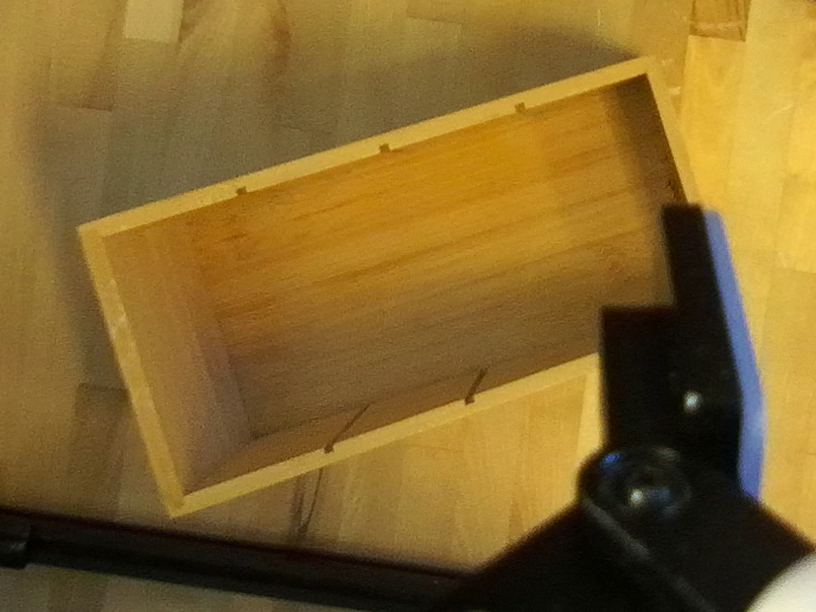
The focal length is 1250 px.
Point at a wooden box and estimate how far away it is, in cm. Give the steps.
Location: (348, 294)
Edge pixels: (122, 372), (687, 199)
Size in the image = √((687 − 122)² + (372 − 199)²) = 591 px
Actual size ≈ 27.0 cm
Distance = focal length × actual size / size in the image = 1250 × 27.0 / 591 = 57.1 cm
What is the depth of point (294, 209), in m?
0.614
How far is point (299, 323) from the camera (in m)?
0.615
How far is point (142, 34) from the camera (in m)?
0.626
